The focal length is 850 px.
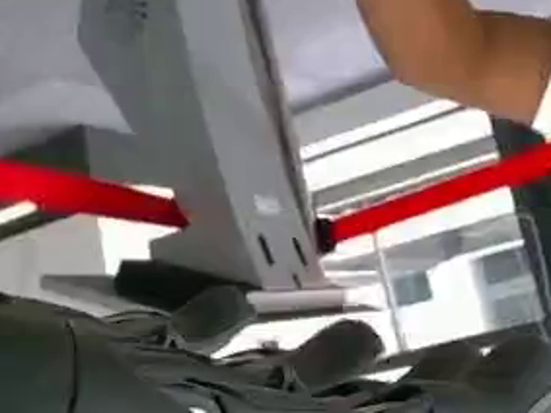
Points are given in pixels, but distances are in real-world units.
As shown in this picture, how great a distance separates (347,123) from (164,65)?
2.34 m

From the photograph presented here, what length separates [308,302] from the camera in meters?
1.26

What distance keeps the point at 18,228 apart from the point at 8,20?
131.8 cm

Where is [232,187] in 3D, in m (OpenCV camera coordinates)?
(-0.059, -0.028, 1.222)

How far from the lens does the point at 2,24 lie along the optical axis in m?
2.27

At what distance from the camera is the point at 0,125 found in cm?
294.9

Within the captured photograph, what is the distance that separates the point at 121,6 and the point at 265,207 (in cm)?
39.0

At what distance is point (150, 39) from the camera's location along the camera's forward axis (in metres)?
1.30

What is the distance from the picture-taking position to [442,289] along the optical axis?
381.4 centimetres

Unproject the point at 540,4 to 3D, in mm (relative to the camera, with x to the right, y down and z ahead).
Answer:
(968, -737, 2973)

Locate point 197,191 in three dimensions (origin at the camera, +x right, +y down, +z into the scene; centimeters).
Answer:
(-11.0, -2.3, 123.5)

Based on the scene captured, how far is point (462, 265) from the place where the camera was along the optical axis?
378.9 centimetres

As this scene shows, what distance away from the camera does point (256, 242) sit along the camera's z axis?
3.971ft

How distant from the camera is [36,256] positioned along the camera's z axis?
3373 millimetres

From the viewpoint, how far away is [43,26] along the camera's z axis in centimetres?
232.4
